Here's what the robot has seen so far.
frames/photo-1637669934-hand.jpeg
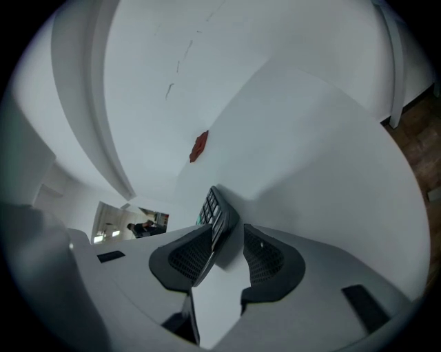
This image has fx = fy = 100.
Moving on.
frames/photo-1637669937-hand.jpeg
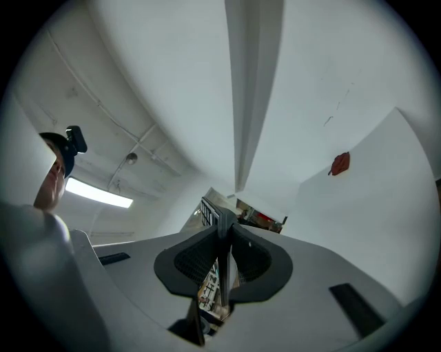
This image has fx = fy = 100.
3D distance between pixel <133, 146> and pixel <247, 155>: 168.9 cm
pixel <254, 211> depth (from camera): 305.9 cm
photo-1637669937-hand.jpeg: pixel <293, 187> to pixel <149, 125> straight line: 220.5 cm
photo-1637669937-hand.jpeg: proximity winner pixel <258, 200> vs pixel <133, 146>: Pixel <133, 146>
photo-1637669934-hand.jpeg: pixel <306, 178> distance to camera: 8.1 cm
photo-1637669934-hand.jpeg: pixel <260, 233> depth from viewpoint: 8.1 cm
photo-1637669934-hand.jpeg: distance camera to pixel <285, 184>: 9.9 cm
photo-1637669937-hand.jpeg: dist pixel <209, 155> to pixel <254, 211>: 253.3 cm
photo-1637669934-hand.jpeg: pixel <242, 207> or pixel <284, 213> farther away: Pixel <242, 207>
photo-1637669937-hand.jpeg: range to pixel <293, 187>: 104.8 cm
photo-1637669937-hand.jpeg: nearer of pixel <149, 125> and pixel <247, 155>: Pixel <247, 155>
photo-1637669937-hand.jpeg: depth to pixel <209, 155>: 129.3 cm
